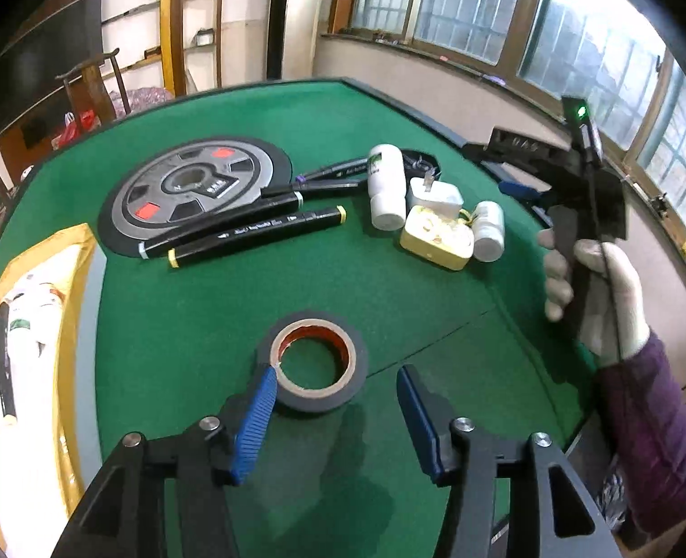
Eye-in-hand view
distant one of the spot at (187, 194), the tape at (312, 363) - the spot at (187, 194)
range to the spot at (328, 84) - 0.59 meters
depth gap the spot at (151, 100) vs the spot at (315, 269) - 0.98 meters
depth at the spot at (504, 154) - 0.19 meters
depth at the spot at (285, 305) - 0.19 meters
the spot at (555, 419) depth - 0.16 meters
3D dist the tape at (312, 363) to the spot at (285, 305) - 0.05 meters
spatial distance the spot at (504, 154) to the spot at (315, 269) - 0.19 meters
